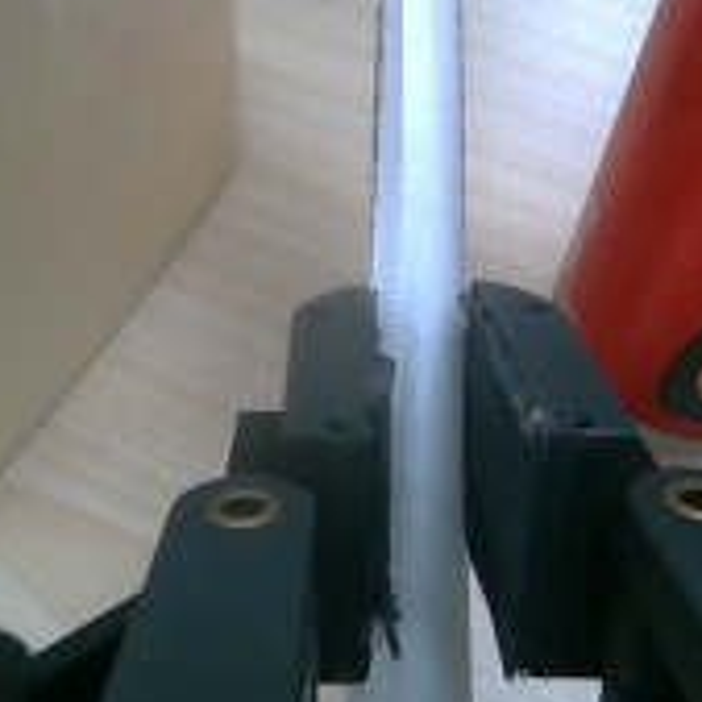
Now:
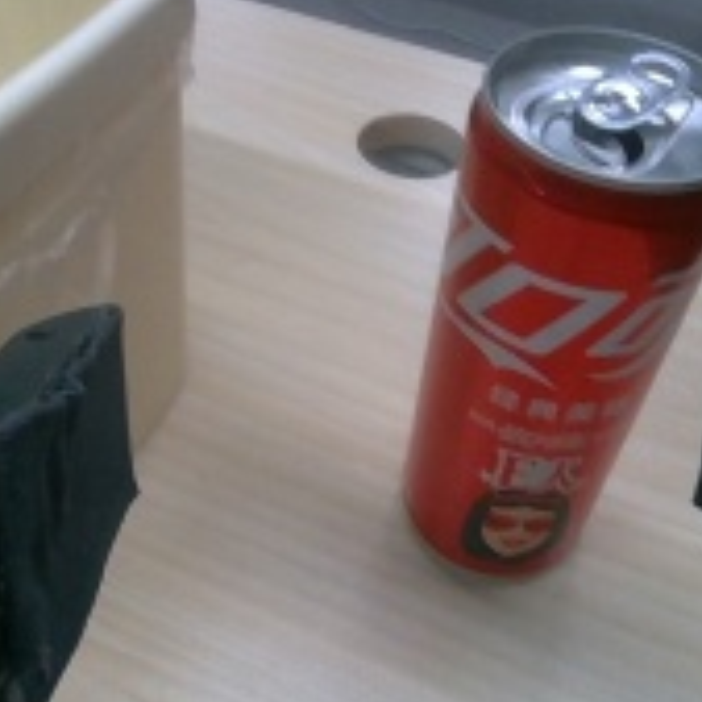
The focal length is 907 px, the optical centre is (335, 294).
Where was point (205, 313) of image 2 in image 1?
[264, 74]
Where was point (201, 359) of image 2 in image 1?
[259, 134]
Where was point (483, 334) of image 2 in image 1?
out of view
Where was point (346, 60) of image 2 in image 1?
out of view
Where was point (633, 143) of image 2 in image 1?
out of view
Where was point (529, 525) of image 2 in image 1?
out of view
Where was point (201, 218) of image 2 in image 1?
out of view
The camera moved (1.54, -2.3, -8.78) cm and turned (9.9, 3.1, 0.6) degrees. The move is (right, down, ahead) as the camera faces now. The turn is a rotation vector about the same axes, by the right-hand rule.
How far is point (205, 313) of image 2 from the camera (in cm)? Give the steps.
In image 1: (264, 74)
Lens distortion: small
Corrected for the turn = (264, 74) rotated by (-9.9, -3.1, -0.6) degrees = (215, 235)
Disparity in y = 235 - 313 = -78 px
Pixels from centre = 235 - 294 = -59 px
Depth = (focal length * move down - pixels from centre * move ahead) / disparity = (907 * (-2.3) - (-59) * (-8.78)) / (-78) = (-2086.1 - 518.02) / (-78) = -2604.12 / (-78) = 33.4 cm
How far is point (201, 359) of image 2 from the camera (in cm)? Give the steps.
In image 1: (259, 134)
Lens distortion: small
Corrected for the turn = (259, 134) rotated by (-9.9, -3.1, -0.6) degrees = (210, 293)
Disparity in y = 293 - 359 = -66 px
Pixels from centre = 293 - 294 = -1 px
Depth = (focal length * move down - pixels from centre * move ahead) / disparity = (907 * (-2.3) - (-1) * (-8.78)) / (-66) = (-2086.1 - 8.78) / (-66) = -2094.88 / (-66) = 31.7 cm
